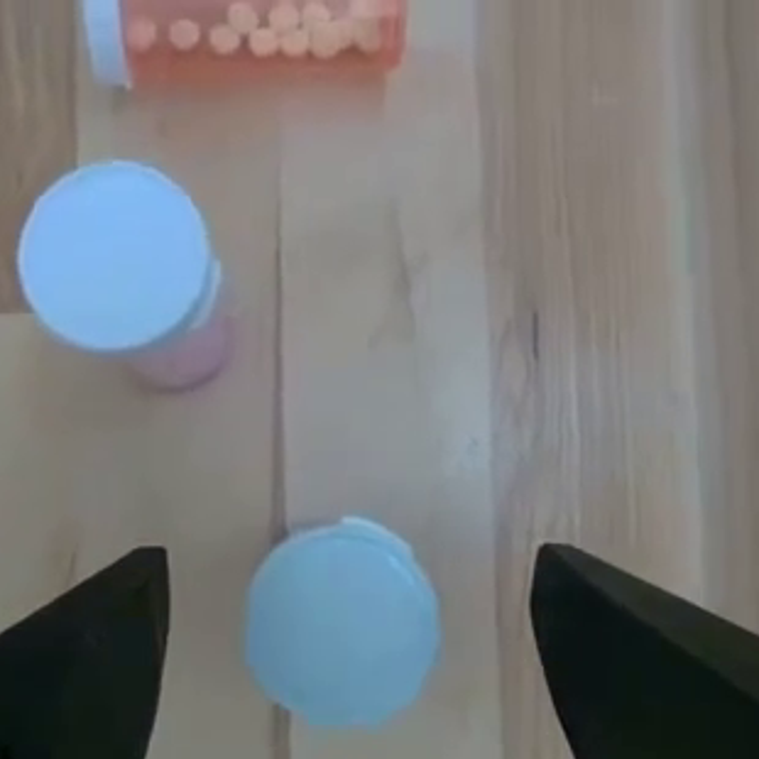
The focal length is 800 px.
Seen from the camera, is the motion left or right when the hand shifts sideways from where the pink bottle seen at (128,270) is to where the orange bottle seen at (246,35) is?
right

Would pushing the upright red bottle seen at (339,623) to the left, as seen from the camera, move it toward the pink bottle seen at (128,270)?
yes

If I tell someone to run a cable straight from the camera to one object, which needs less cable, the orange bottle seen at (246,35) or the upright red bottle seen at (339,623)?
the upright red bottle

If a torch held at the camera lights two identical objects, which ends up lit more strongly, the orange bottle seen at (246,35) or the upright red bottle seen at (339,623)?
the upright red bottle

